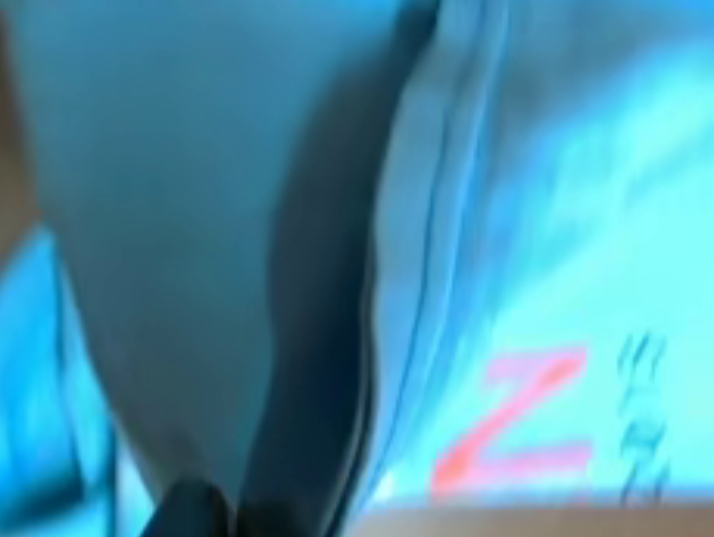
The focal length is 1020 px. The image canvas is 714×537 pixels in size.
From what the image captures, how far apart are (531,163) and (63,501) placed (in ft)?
0.588

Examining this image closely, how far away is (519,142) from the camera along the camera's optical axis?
0.285 meters

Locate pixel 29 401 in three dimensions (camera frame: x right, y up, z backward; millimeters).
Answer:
(-102, -41, -310)

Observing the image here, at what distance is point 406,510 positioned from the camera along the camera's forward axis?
362 millimetres

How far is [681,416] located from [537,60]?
135 mm

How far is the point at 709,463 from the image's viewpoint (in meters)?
0.364

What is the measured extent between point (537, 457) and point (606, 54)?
13.7 cm

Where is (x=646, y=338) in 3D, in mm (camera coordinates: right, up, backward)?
(88, -21, -329)

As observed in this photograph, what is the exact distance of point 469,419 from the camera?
329 millimetres

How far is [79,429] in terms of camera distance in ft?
1.035

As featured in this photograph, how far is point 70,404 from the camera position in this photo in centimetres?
31.2

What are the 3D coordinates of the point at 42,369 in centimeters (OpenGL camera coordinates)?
(-9.7, -3.1, -30.7)

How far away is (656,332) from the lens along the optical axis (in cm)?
32.8

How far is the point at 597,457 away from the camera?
0.354m

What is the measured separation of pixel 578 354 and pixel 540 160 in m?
0.069

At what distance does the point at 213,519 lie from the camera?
87 mm
